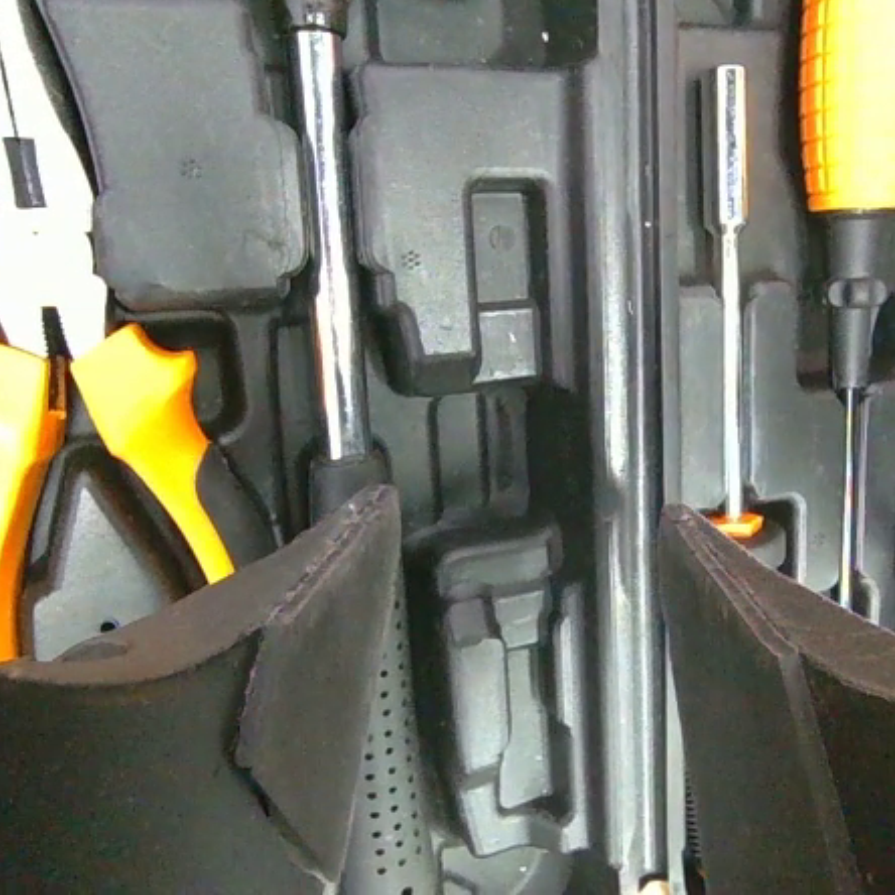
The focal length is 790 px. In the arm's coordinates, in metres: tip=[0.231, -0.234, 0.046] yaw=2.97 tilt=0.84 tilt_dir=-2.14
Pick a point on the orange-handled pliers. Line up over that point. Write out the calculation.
Orange-handled pliers: pixel (53, 412)
Spot straight below the gripper: (473, 486)
Gap right in the picture ≈ -0.079 m
Gap up in the picture ≈ 0.020 m
Picture right, in the arm's axes = (cos(yaw), sin(yaw)) = (cos(2.97), sin(2.97)) = (-0.985, 0.171)
Picture up, in the arm's axes = (-sin(yaw), cos(yaw)) = (-0.171, -0.985)
Move = gap right * picture right + gap up * picture up = -0.079 * (-0.985, 0.171) + 0.020 * (-0.171, -0.985) = (0.074, -0.033) m
Target = tip + move = (0.231, -0.234) + (0.074, -0.033) = (0.305, -0.267) m
Length of the move = sqrt(0.074^2 + (-0.033)^2) = 0.081 m
Lined up before moving (within 0.02 m)? 0.081 >= 0.02, so no
